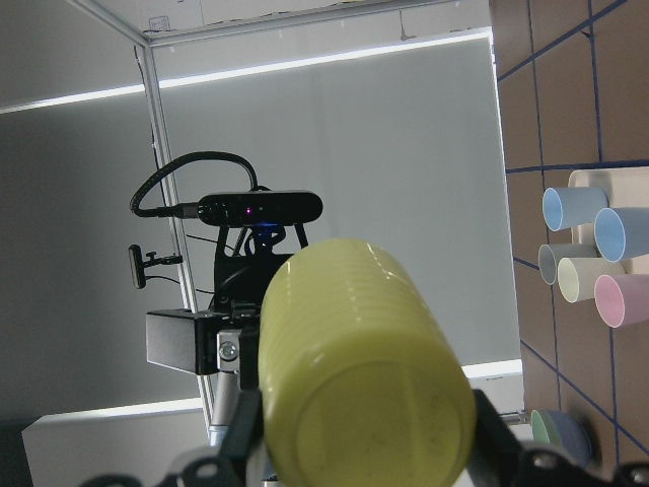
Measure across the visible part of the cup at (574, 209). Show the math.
Physical span ~ 6.4 cm
Endpoints: (574, 188), (575, 226)
Span in the image = sqrt((575 - 574)**2 + (226 - 188)**2) = 38 px
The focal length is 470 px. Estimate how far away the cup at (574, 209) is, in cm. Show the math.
Depth = focal length * physical span / span in the image = 470 * 6.4 / 38 = 79.2 cm
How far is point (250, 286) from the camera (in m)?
0.30
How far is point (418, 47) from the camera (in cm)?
208.9
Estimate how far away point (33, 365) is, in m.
2.44
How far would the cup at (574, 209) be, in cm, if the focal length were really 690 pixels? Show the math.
Depth = focal length * physical span / span in the image = 690 * 6.4 / 38 = 116.2 cm
